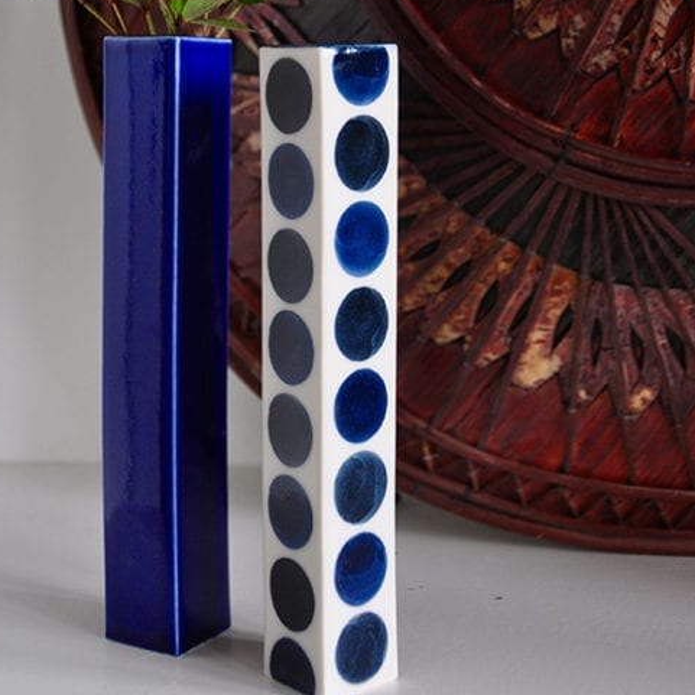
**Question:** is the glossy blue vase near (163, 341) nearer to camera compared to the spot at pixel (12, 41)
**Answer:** Yes.

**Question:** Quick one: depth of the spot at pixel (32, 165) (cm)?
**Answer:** The spot at pixel (32, 165) appears at a camera distance of 113.0 centimeters.

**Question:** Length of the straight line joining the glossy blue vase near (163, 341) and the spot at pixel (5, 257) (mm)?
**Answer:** Measured in 3D, the distance from the glossy blue vase near (163, 341) to the spot at pixel (5, 257) is 283 millimeters.

